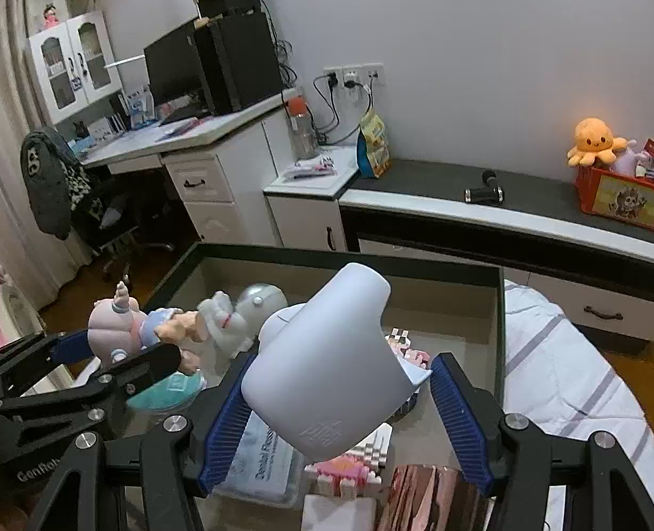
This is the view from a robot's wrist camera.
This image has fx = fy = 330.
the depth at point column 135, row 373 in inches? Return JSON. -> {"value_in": 5.0}
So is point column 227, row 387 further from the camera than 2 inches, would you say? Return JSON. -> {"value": true}
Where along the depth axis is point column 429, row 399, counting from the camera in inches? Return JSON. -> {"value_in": 8.0}
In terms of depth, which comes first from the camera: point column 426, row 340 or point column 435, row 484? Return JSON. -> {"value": "point column 435, row 484"}
